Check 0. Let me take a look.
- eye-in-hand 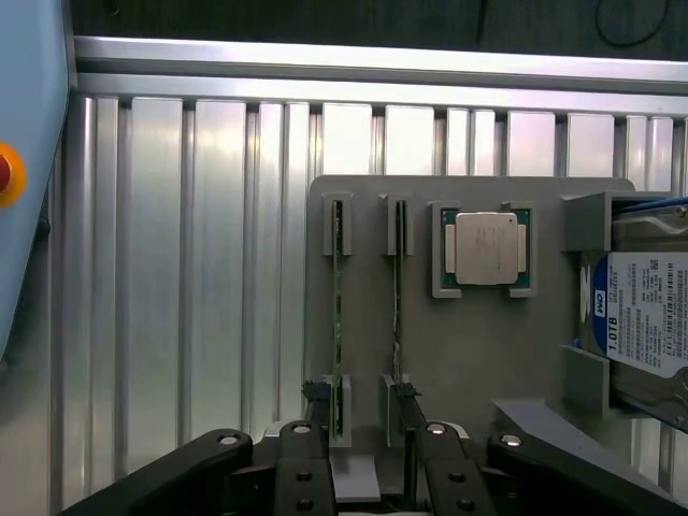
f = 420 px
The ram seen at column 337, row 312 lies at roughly 0.252 m from the camera.
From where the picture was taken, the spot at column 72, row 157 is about 0.261 m away.
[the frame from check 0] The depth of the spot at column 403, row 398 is 0.140 m.
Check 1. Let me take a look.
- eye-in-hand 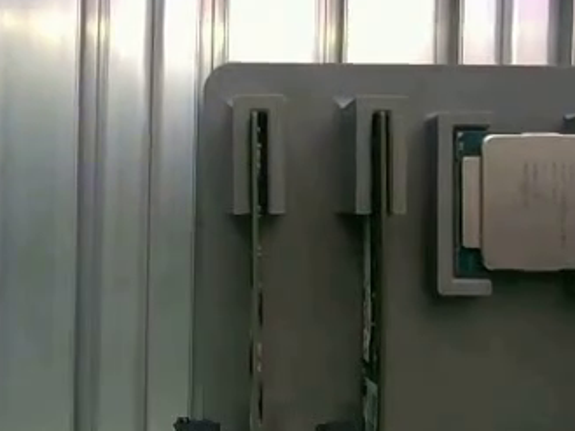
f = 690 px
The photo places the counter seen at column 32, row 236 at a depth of 0.224 m.
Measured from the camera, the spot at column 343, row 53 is 0.236 m away.
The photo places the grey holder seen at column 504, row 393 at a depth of 0.233 m.
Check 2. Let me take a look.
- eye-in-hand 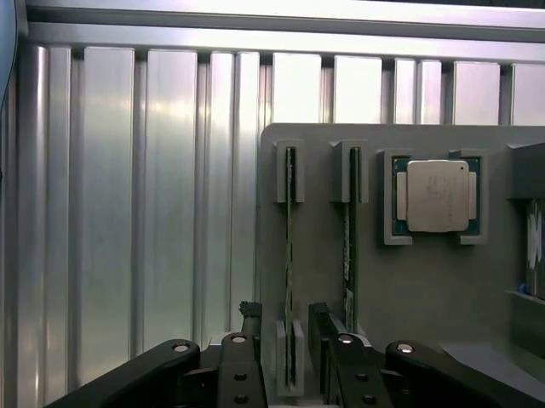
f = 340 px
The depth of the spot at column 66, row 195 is 0.211 m.
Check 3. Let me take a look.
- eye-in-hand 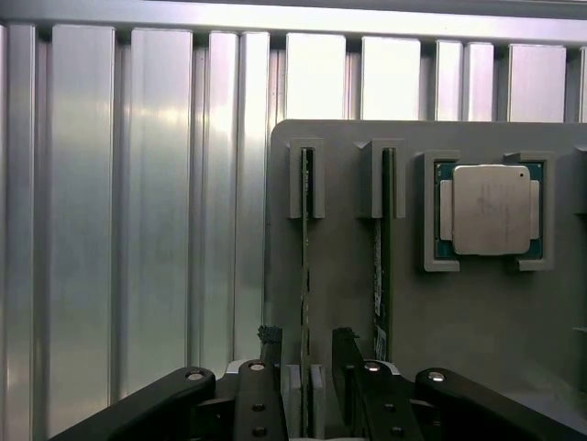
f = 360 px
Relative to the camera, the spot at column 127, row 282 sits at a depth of 0.188 m.
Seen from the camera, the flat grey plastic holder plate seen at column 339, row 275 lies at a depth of 0.182 m.
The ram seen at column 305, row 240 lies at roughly 0.157 m from the camera.
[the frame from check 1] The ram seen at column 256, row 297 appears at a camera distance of 0.205 m.
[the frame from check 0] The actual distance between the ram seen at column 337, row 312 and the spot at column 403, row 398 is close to 0.115 m.
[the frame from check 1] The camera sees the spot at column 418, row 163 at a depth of 0.229 m.
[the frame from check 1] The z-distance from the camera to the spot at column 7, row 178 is 0.224 m.
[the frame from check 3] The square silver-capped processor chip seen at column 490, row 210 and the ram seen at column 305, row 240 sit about 0.090 m from each other.
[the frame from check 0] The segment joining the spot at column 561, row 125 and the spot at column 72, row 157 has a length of 0.314 m.
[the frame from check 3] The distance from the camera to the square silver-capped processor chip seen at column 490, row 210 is 0.170 m.
